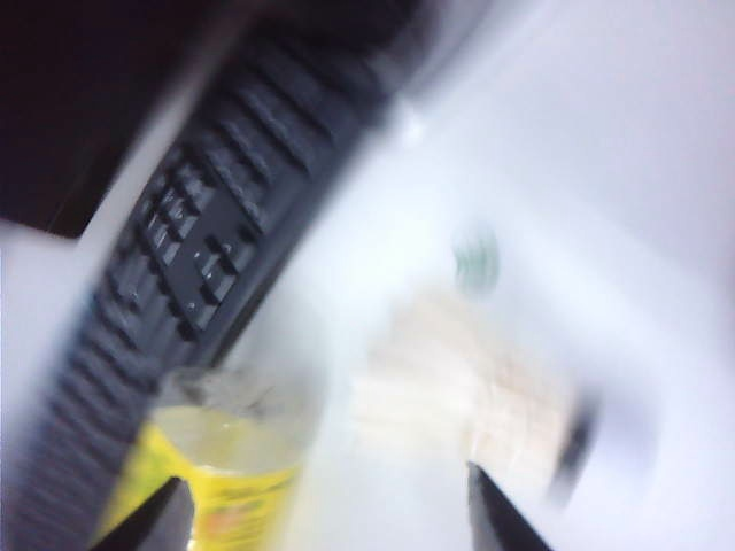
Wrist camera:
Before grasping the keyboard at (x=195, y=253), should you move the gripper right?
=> nope
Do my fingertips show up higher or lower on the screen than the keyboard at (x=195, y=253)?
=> In the 2D image, the fingertips appear lower than the keyboard at (x=195, y=253).
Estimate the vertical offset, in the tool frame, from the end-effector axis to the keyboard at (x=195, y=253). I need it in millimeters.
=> It's 43 millimeters down.
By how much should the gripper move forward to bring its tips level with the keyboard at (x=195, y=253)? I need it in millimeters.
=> It's 182 millimeters.
